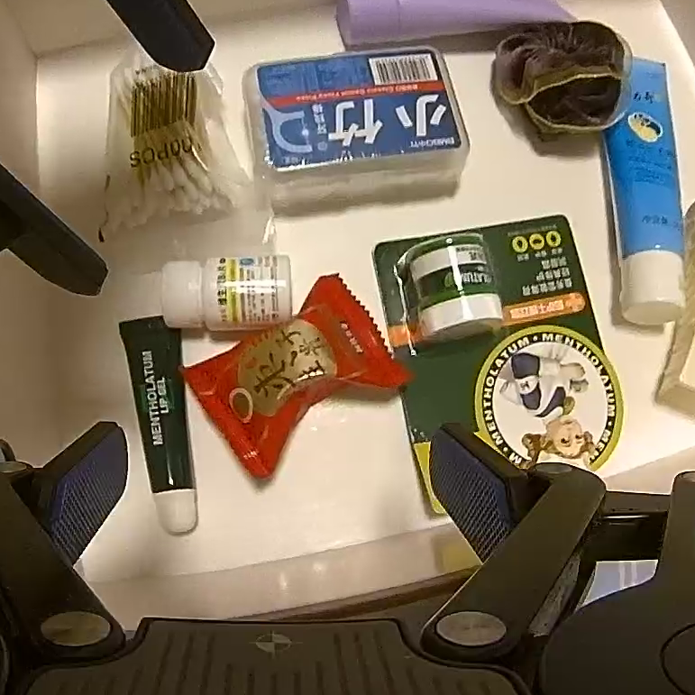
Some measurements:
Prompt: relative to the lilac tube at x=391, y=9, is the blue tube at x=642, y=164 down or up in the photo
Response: down

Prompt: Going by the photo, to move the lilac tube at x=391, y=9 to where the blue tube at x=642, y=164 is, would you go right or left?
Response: right

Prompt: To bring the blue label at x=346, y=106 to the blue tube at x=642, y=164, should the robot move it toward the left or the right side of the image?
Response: right

